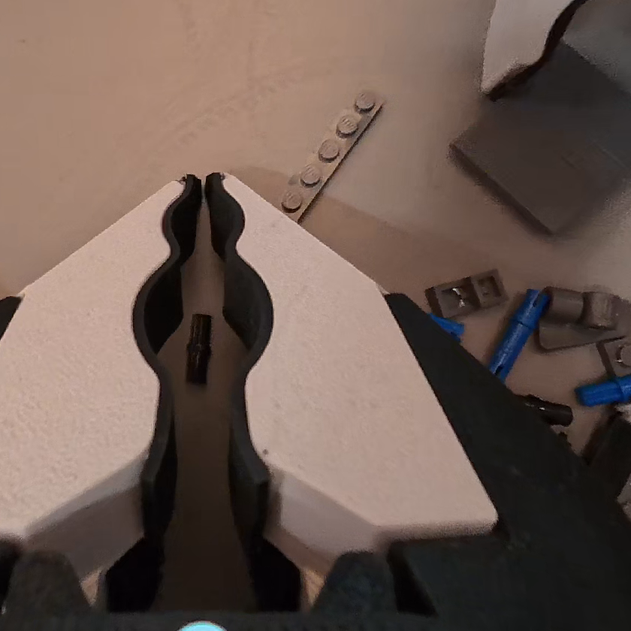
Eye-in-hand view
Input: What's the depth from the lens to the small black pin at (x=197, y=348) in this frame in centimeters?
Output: 13.9cm
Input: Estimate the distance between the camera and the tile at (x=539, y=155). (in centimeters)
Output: 15.9cm
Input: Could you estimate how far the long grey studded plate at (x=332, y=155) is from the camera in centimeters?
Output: 15.0cm
